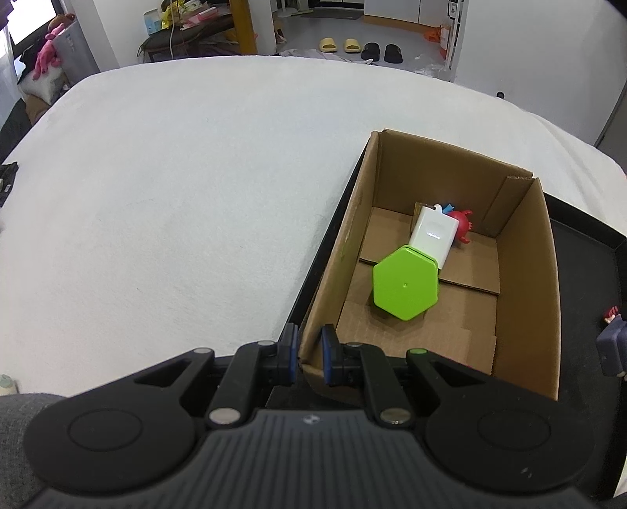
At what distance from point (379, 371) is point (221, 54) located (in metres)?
1.616

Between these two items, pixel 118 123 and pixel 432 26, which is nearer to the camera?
pixel 118 123

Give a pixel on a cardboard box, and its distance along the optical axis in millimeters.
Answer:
(525, 282), 179 millimeters

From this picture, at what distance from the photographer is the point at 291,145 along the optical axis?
0.357 m

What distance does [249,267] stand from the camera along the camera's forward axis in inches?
10.71

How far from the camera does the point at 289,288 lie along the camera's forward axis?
0.258 m

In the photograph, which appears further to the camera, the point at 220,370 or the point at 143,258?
the point at 143,258

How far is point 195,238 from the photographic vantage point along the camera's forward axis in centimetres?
29.4

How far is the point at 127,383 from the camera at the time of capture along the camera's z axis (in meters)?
0.064

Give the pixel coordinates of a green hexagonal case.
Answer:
(406, 286)

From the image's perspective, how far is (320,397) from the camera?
204 mm

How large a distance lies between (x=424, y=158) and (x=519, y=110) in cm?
42.1

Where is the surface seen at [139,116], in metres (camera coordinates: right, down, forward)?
(-0.340, -0.295, 0.459)

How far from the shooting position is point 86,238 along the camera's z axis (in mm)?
311

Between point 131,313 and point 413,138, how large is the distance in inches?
12.11

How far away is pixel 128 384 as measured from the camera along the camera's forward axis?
6.4 cm

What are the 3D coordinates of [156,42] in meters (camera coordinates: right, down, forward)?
(-0.723, -1.043, 0.945)

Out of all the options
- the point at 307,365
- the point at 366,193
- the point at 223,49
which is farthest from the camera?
the point at 223,49

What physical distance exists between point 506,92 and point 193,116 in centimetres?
141.0
